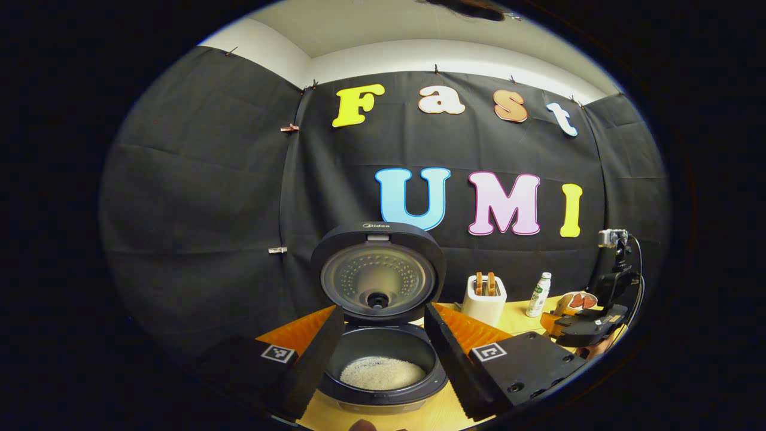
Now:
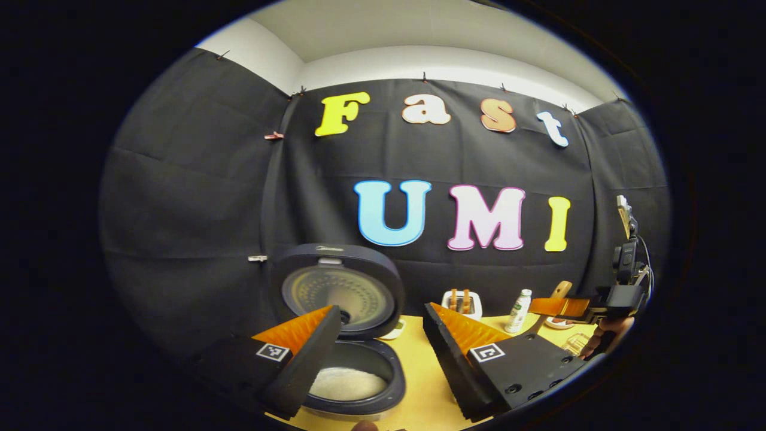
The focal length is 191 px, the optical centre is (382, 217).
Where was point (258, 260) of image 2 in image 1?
[278, 252]
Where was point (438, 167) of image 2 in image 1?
[456, 155]
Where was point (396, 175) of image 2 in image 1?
[416, 162]
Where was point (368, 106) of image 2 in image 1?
[383, 98]
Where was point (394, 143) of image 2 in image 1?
[412, 132]
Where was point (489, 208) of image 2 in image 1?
[507, 194]
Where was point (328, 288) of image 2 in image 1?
[369, 269]
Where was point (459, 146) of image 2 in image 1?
[475, 135]
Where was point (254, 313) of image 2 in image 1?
[274, 306]
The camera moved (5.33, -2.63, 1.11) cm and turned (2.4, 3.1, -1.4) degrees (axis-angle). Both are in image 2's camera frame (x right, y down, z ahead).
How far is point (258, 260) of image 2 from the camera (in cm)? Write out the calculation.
Same point in image 1: (278, 252)
Lens distortion: too large to triangulate
Estimated depth ≈ 80.6 cm
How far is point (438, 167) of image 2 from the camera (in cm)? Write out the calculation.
Same point in image 1: (456, 155)
Lens distortion: too large to triangulate
Estimated depth ≈ 81.6 cm
